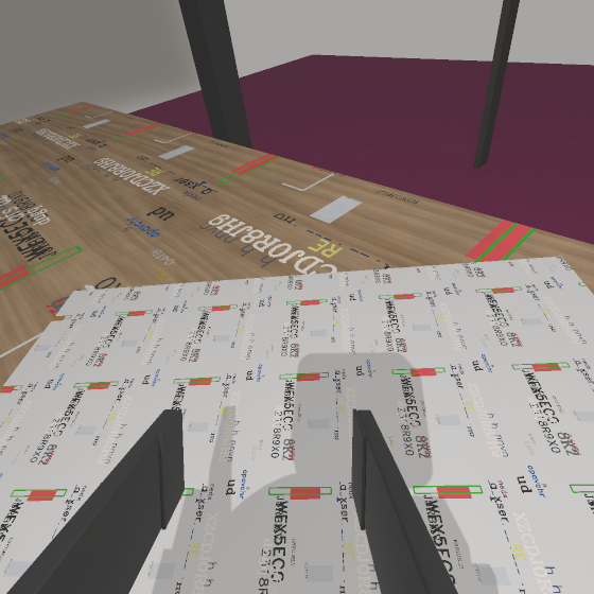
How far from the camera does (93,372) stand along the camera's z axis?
19.4 cm

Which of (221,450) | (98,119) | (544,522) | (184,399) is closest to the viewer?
(544,522)

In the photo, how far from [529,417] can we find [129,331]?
0.196 metres

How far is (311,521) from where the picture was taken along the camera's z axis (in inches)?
5.12

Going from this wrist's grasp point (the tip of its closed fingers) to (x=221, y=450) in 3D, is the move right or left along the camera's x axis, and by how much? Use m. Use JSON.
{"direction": "left", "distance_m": 0.022}

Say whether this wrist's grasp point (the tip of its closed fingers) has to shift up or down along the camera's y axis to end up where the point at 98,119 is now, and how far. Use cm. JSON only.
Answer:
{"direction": "up", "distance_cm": 31.9}

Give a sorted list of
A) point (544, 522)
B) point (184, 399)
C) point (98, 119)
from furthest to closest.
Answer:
point (98, 119), point (184, 399), point (544, 522)

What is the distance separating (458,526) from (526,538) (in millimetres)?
20

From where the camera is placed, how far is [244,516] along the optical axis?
5.27 inches

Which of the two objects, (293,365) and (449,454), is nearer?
(449,454)

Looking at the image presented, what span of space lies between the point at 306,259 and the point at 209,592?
0.175 meters

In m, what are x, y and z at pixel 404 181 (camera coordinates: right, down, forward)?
(0.599, -0.640, 2.147)

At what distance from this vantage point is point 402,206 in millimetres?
282

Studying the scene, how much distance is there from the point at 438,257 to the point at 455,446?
0.398 ft

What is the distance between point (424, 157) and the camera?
2361 millimetres

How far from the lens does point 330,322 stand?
200mm

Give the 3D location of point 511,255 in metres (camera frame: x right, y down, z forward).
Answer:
(0.125, -0.024, 0.224)

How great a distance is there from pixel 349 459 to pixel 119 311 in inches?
6.29

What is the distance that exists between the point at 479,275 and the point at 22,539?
0.235 metres

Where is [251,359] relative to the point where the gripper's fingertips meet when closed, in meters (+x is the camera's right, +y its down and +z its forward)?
(-0.014, -0.012, 0.081)

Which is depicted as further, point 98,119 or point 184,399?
point 98,119

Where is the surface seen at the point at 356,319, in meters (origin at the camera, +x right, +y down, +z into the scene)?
(0.031, 0.012, 0.199)

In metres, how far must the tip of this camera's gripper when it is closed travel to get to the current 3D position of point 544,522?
0.092

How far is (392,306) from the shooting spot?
20.4 centimetres

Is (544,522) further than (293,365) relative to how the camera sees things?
No

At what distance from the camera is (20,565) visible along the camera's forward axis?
0.130m

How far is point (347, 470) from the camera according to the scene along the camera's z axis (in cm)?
14.1
